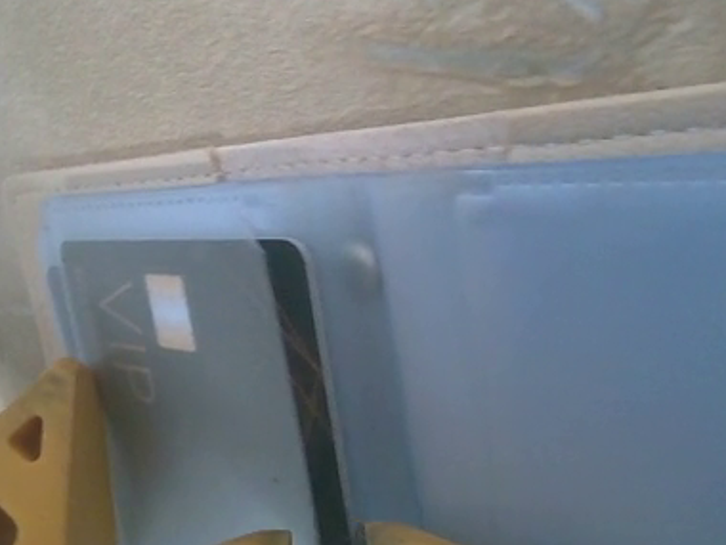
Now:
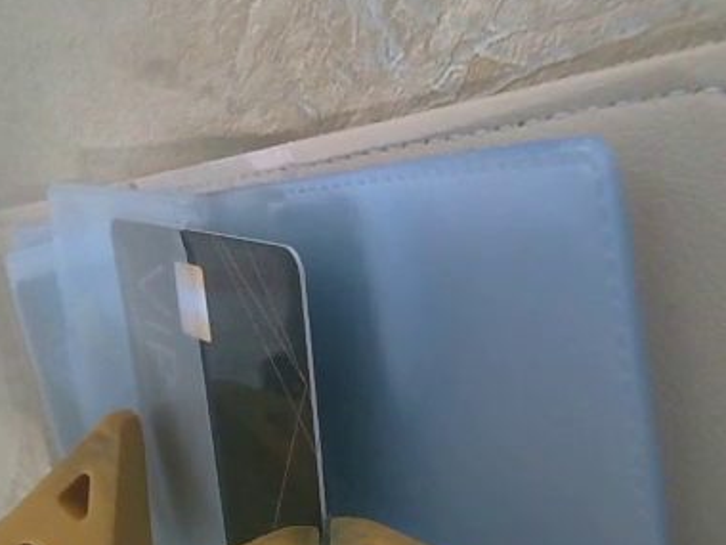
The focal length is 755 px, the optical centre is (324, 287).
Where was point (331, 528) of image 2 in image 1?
on the gripper
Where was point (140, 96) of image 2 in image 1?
out of view
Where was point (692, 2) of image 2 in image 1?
out of view
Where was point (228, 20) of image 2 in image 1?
out of view
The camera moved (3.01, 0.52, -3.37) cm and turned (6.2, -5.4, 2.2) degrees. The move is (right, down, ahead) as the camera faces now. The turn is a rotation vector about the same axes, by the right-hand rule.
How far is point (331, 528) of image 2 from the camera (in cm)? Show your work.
Same point in image 1: it moves with the camera, so can't triangulate
Estimated depth ~ 8.8 cm
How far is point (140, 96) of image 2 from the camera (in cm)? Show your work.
Same point in image 1: out of view, so can't triangulate
Estimated depth ~ 12.5 cm
